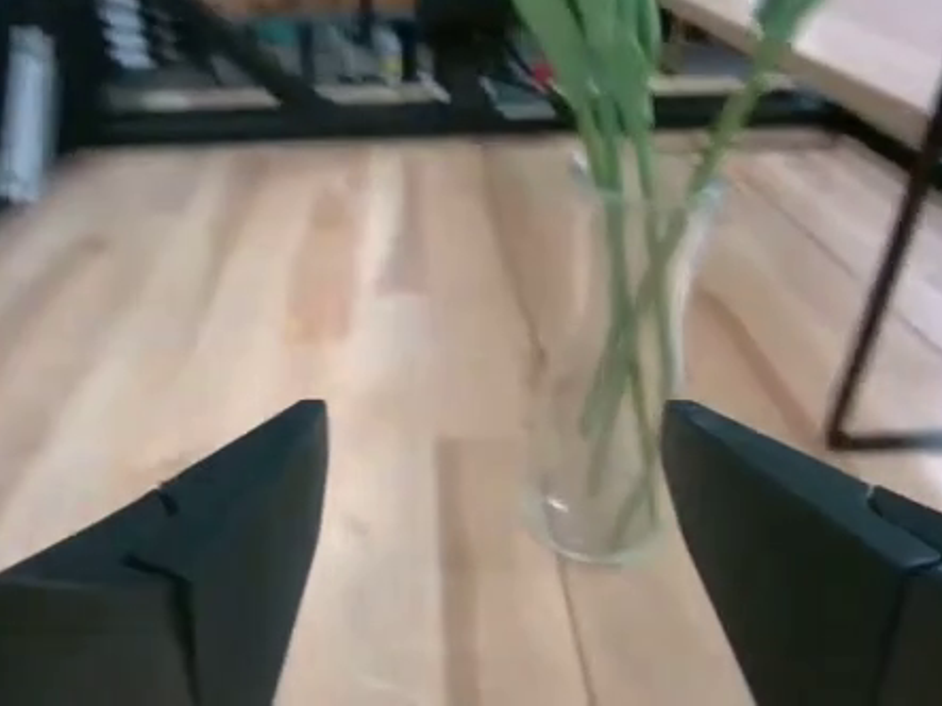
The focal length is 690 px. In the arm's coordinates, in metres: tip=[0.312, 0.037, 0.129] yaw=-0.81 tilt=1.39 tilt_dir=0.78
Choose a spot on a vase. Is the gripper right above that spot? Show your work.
Vase: pixel (609, 366)
Where the gripper would land: below the image
Gap right in the image: about 0.038 m
Gap up in the image: about 0.103 m
Image right, in the arm's axes = (cos(yaw), sin(yaw)) = (cos(-0.81), sin(-0.81)) = (0.689, -0.724)
Image up, in the arm's axes = (-sin(yaw), cos(yaw)) = (0.724, 0.689)
Move = gap right * image right + gap up * image up = 0.038 * (0.689, -0.724) + 0.103 * (0.724, 0.689) = (0.101, 0.043) m
Goal = tip + move = (0.312, 0.037) + (0.101, 0.043) = (0.413, 0.080) m
Length of the move = sqrt(0.101^2 + 0.043^2) = 0.110 m
Lined up (within 0.02 m)? 0.110 >= 0.02, so no
